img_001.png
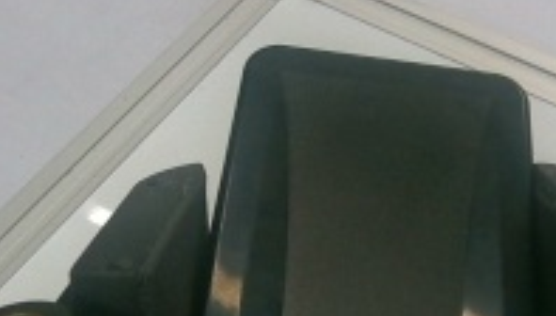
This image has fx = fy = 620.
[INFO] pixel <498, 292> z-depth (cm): 8.1
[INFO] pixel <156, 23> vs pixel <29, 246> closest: pixel <29, 246>
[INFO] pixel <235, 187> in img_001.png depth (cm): 8.7
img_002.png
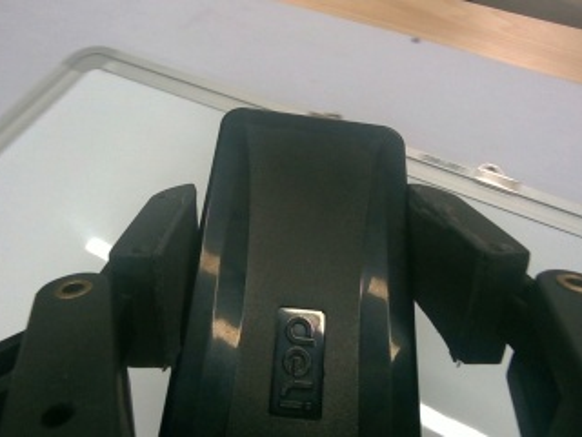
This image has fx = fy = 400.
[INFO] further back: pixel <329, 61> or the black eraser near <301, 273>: pixel <329, 61>
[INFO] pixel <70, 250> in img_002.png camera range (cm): 17.5
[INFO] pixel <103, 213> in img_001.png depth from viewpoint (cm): 18.1
